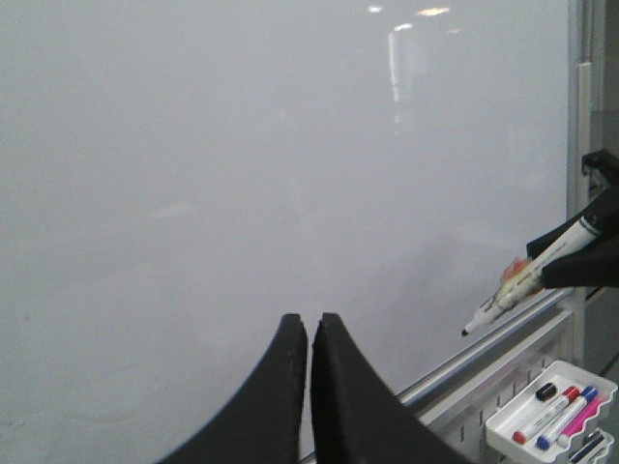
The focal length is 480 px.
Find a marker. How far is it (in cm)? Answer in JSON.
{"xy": [520, 285], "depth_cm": 34.3}
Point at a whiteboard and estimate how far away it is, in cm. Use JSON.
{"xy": [224, 166], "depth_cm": 32.4}
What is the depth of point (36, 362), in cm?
26.8
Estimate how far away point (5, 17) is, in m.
0.239
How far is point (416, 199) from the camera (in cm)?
45.6
